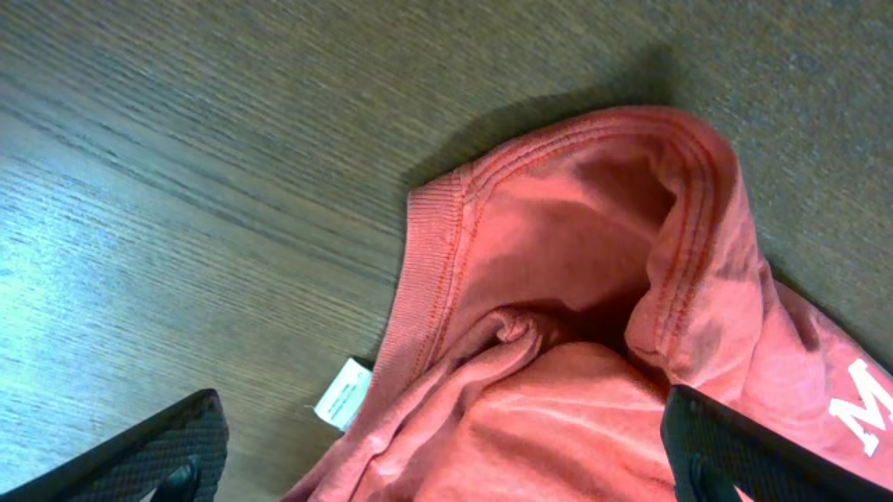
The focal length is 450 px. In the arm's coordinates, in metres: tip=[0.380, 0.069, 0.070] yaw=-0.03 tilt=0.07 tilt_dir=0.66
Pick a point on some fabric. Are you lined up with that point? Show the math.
Fabric: at (590, 293)
Going straight down, the gripper lands at: (435, 267)
Error right in the image ≈ 0.054 m
Error up in the image ≈ -0.007 m
Image right, in the arm's axes = (cos(yaw), sin(yaw)) = (cos(-0.03), sin(-0.03)) = (1.000, -0.030)
Image up, in the arm's axes = (-sin(yaw), cos(yaw)) = (0.030, 1.000)
Move = error right · image right + error up · image up = 0.054 · (1.000, -0.030) + (-0.007) · (0.030, 1.000) = (0.054, -0.009) m
New position = tip + move = (0.380, 0.069) + (0.054, -0.009) = (0.434, 0.060) m
Distance to move = √(0.054² + (-0.009)²) = 0.055 m
Lined up (within 0.02 m)? 0.055 ≥ 0.02, so no
